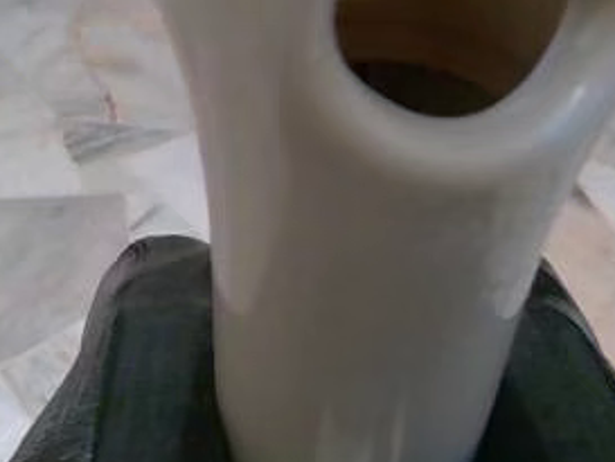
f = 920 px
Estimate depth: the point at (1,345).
103.5 cm

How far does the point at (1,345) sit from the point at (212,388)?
103.5 cm

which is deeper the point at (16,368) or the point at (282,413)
the point at (16,368)

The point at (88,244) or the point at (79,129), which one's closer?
the point at (88,244)

